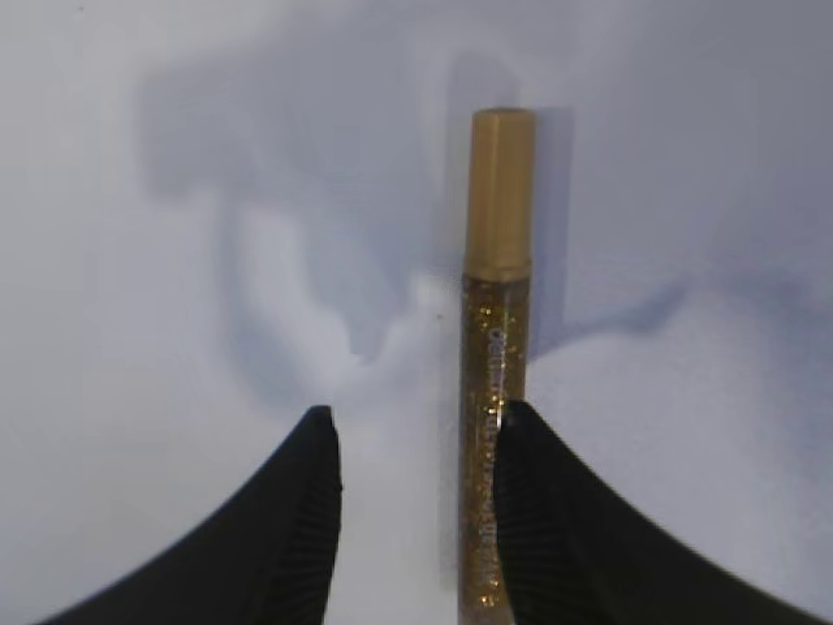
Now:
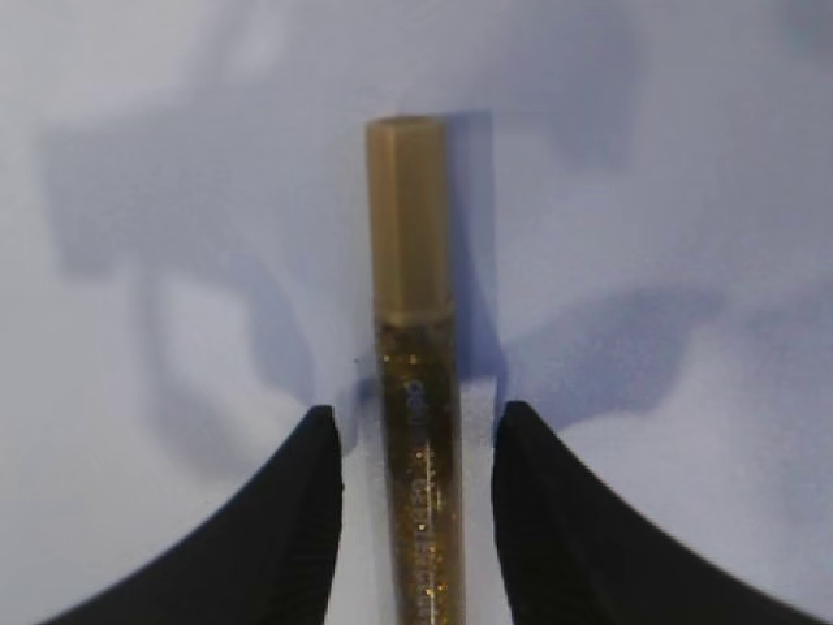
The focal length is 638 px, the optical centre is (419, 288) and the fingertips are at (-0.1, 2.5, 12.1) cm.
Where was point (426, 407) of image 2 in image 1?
[503, 354]
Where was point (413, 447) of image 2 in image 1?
[490, 387]
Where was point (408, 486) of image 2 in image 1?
[482, 422]
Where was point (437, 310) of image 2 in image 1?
[518, 271]
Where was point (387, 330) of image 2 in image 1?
[475, 283]
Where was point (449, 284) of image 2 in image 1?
[529, 251]
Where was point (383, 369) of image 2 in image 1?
[468, 318]
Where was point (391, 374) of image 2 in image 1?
[474, 322]
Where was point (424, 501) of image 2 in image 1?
[494, 431]
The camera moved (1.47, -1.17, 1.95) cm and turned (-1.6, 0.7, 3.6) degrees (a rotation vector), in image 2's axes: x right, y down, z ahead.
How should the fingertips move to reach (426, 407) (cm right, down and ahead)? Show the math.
Same point in image 1: (503, 354)
Lens distortion: small
Corrected for the turn = (503, 354) rotated by (1.6, -0.7, -3.6) degrees = (498, 331)
Parallax in y = 331 − 407 = -76 px
Pixels from centre = 331 − 288 = 43 px
Depth = (focal length × move down − pixels from centre × move ahead) / parallax = (638 × (-1.17) − 43 × 1.95) / (-76) = (-746.46 − 83.85) / (-76) = -830.31 / (-76) = 10.9 cm
Right of the camera = (x − centre x) × depth / focal length = (426 − 419) × 10.9 / 638 = 0.1 cm
Down from the camera = (y − centre y) × depth / focal length = (407 − 288) × 10.9 / 638 = 2.0 cm
Offset = (right, down, depth) − fingertips = (0.1, 2.0, 10.9) − (-0.1, 2.5, 12.1) = (0.2, -0.5, -1.2) cm
Between the fingers? yes
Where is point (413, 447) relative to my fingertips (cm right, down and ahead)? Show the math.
Same point in image 1: (490, 387)
Lens distortion: small
Corrected for the turn = (490, 387) rotated by (1.6, -0.7, -3.6) degrees = (487, 364)
Parallax in y = 364 − 447 = -83 px
Pixels from centre = 364 − 288 = 76 px
Depth = (focal length × move down − pixels from centre × move ahead) / parallax = (638 × (-1.17) − 76 × 1.95) / (-83) = (-746.46 − 148.2) / (-83) = -894.66 / (-83) = 10.8 cm
Right of the camera = (x − centre x) × depth / focal length = (413 − 419) × 10.8 / 638 = -0.1 cm
Down from the camera = (y − centre y) × depth / focal length = (447 − 288) × 10.8 / 638 = 2.7 cm
Offset = (right, down, depth) − fingertips = (-0.1, 2.7, 10.8) − (-0.1, 2.5, 12.1) = (0.0, 0.2, -1.3) cm
Between the fingers? yes
